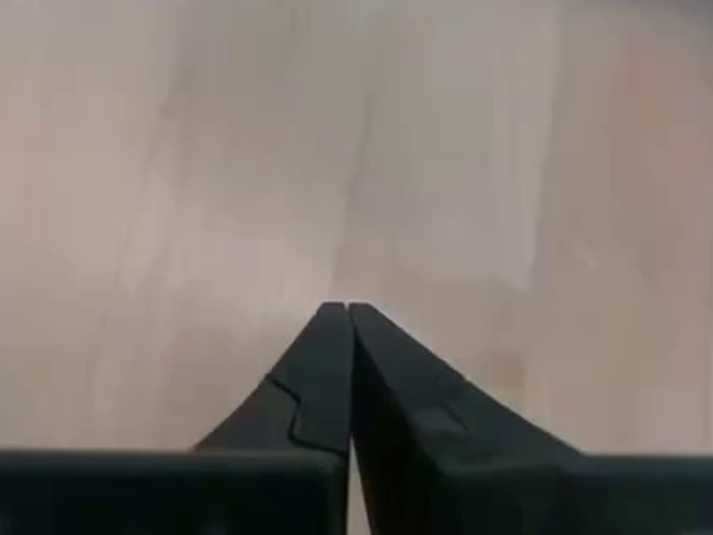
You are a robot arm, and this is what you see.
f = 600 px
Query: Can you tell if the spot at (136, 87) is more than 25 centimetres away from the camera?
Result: nope
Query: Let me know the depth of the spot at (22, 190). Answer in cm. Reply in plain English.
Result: Seen from the camera, the spot at (22, 190) lies at a depth of 11.5 centimetres.
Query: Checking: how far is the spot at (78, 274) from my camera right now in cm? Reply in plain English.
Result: The camera depth at the spot at (78, 274) is 11.3 centimetres.
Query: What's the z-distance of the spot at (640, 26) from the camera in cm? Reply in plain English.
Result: The distance from the camera to the spot at (640, 26) is 15.8 centimetres.
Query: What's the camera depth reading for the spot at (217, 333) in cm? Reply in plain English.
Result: The spot at (217, 333) has a depth from the camera of 11.8 centimetres.
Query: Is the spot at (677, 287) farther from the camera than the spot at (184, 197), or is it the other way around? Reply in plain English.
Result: Between the spot at (677, 287) and the spot at (184, 197), the greater distance from the camera belongs to the spot at (677, 287).
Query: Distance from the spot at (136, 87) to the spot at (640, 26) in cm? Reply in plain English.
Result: As the crow flies, the spot at (640, 26) to the spot at (136, 87) is 12.6 centimetres.
